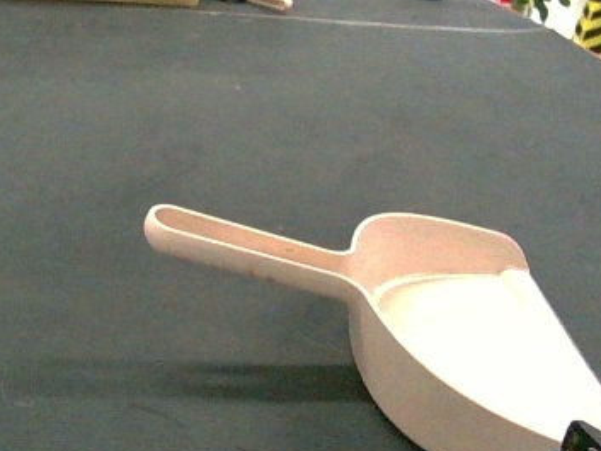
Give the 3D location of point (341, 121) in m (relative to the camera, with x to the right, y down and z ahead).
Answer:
(0.050, -0.132, 0.889)

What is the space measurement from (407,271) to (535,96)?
644 mm

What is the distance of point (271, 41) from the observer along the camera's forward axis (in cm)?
122.9

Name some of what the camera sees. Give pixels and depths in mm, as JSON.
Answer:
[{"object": "tray", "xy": [452, 354], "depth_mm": 459}]

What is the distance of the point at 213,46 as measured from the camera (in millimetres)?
1170

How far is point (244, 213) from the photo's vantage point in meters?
0.622

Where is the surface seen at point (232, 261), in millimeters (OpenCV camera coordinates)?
(-38, 20, 376)

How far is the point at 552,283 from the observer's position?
1.873 feet

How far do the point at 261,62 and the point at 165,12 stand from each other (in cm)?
38.8

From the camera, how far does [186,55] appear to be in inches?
43.28

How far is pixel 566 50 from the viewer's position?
1.338m

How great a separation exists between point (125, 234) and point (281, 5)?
3.340 ft

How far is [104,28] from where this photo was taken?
1.222 metres

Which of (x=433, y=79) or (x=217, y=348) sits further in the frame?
(x=433, y=79)

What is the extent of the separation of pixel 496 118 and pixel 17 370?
2.455ft

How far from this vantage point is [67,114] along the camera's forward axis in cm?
81.3

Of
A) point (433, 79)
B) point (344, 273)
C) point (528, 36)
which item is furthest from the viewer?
point (528, 36)

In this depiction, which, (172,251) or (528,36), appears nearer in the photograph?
(172,251)
